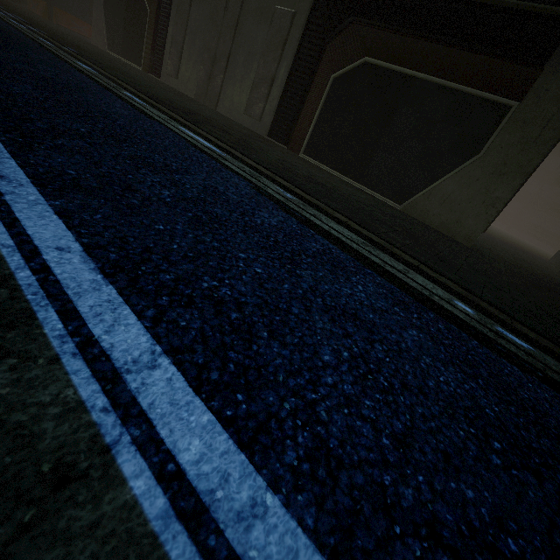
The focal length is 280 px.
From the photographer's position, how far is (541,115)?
6348 mm

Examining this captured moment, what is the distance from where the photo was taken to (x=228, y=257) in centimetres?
204

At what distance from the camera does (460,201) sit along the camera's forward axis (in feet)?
24.7

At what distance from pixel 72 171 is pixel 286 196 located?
9.14ft

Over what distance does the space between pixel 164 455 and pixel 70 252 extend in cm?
114

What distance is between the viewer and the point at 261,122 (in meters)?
10.9

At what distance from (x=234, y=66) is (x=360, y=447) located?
13.8 meters

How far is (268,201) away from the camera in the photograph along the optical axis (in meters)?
3.68

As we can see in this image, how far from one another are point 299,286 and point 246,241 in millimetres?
650

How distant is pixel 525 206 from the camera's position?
120 feet

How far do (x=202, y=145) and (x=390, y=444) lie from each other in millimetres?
5267

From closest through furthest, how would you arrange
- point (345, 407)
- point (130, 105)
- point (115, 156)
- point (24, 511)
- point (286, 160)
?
point (24, 511)
point (345, 407)
point (115, 156)
point (130, 105)
point (286, 160)

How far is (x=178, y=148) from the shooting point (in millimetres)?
4168

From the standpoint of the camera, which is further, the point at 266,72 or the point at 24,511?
the point at 266,72

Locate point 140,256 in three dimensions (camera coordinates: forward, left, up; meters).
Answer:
(1.63, 0.81, 0.14)

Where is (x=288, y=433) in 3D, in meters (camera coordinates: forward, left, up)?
(1.08, -0.03, -0.59)

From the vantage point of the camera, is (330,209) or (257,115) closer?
(330,209)

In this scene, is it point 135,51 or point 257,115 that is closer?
point 257,115

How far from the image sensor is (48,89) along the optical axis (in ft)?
13.1

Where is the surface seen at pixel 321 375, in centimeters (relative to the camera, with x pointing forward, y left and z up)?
(141, -21, -48)

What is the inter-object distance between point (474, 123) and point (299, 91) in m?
5.67

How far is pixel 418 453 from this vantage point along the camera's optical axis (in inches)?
49.1

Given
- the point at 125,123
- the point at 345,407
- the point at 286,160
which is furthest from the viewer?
the point at 286,160
